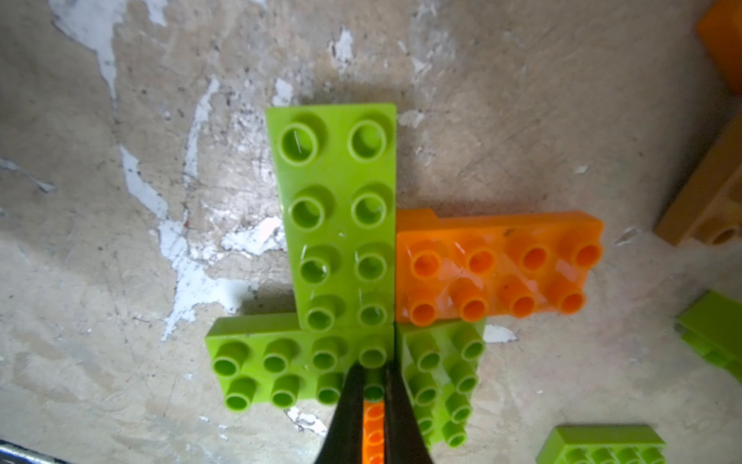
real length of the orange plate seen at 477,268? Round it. 6 cm
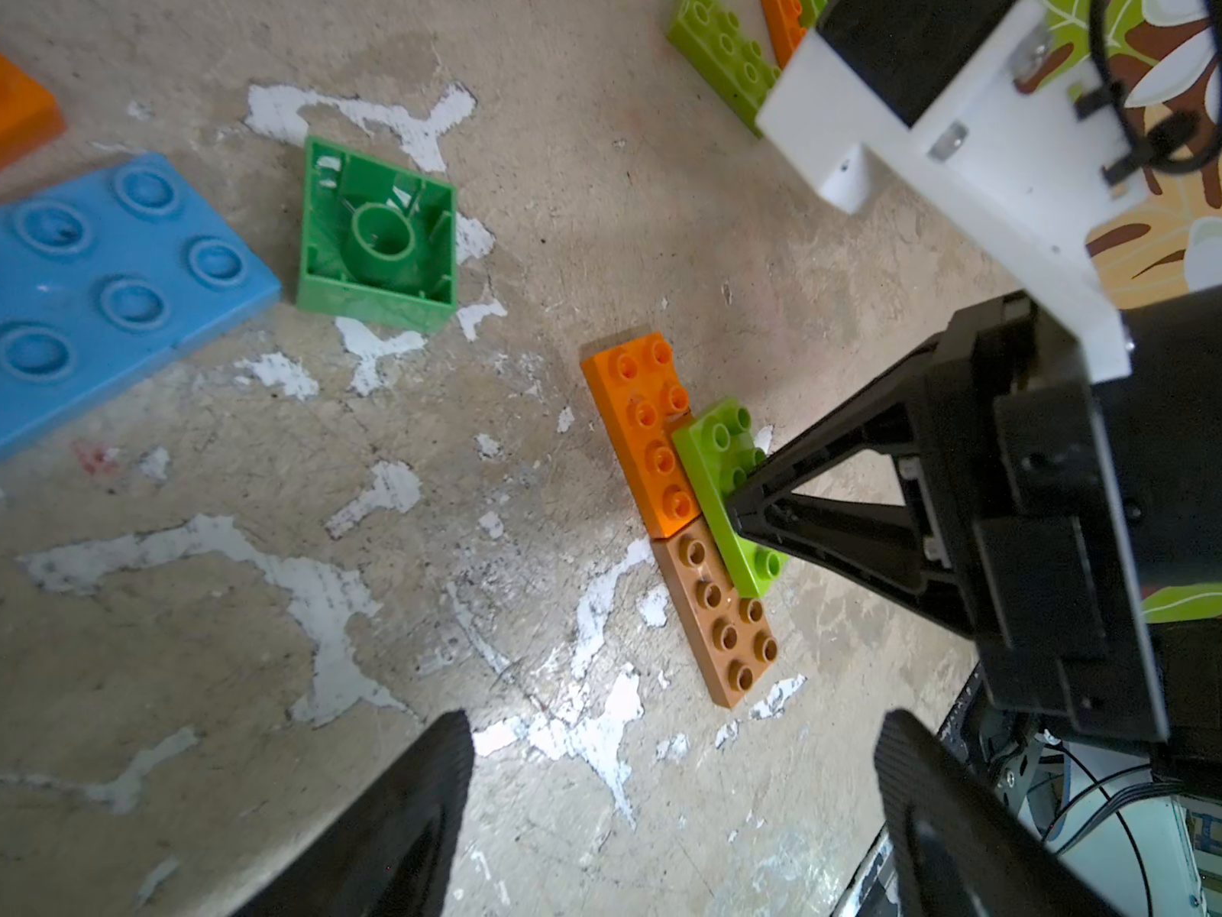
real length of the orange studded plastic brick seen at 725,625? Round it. 6 cm
